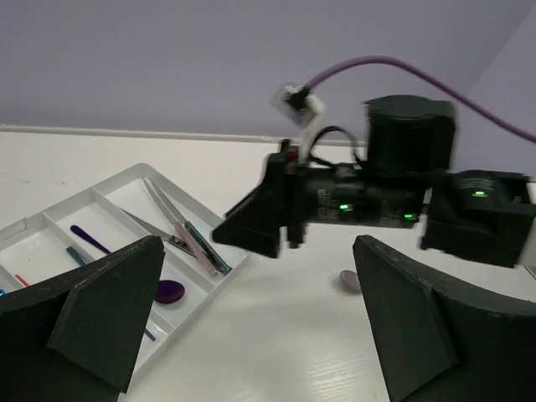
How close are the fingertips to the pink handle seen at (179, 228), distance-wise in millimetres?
The gap from the gripper tips to the pink handle is around 407 mm.
